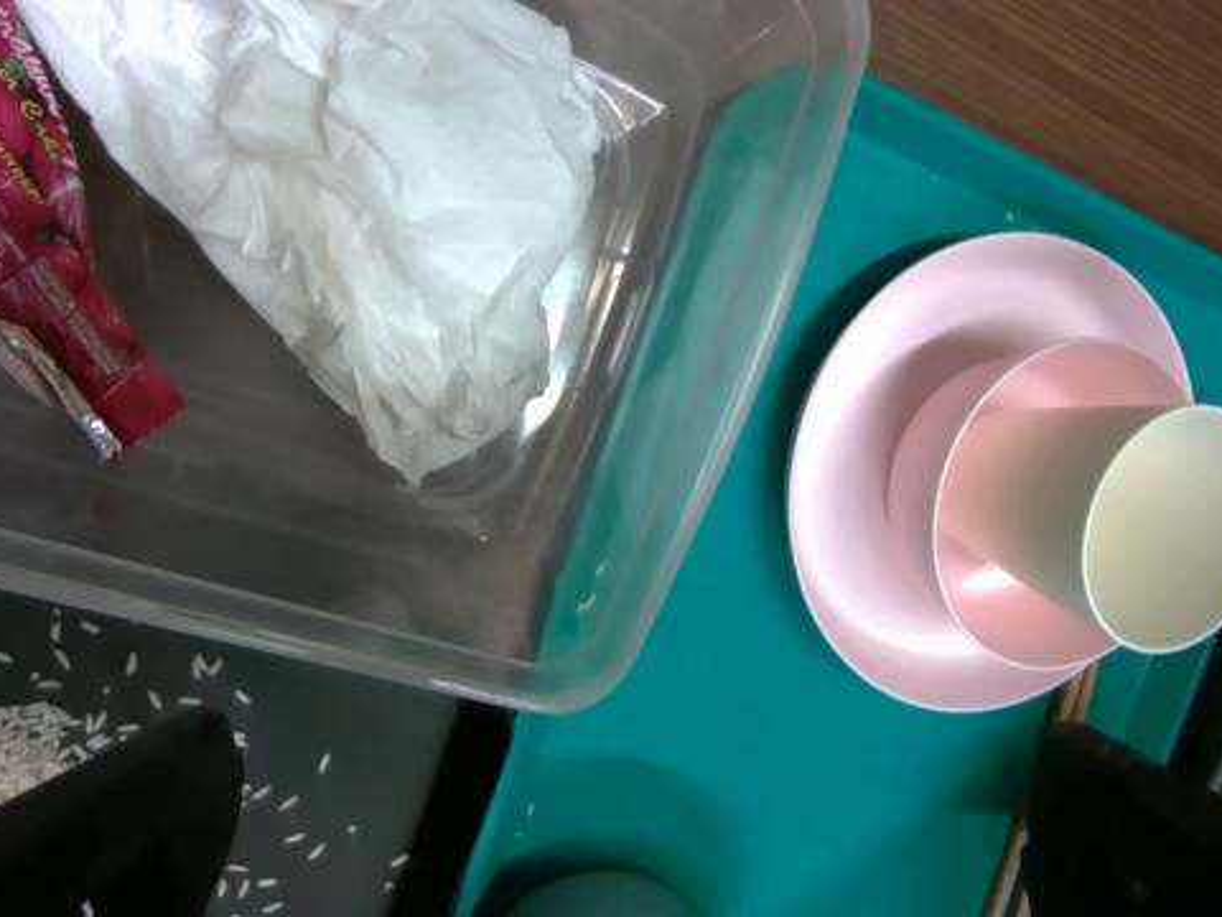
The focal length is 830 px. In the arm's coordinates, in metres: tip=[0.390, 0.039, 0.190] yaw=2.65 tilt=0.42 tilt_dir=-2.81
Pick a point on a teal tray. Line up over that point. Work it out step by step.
Teal tray: at (803, 798)
Going straight down, the gripper lands at: (470, 477)
Gap right in the image ≈ 0.132 m
Gap up in the image ≈ -0.141 m
Image right, in the arm's axes = (cos(yaw), sin(yaw)) = (cos(2.65), sin(2.65)) = (-0.882, 0.472)
Image up, in the arm's axes = (-sin(yaw), cos(yaw)) = (-0.472, -0.882)
Move = gap right * image right + gap up * image up = 0.132 * (-0.882, 0.472) + (-0.141) * (-0.472, -0.882) = (-0.050, 0.187) m
New position = tip + move = (0.390, 0.039) + (-0.050, 0.187) = (0.340, 0.226) m
Length of the move = sqrt((-0.050)^2 + 0.187^2) = 0.194 m
Lined up before moving (within 0.02 m)? 0.194 >= 0.02, so no
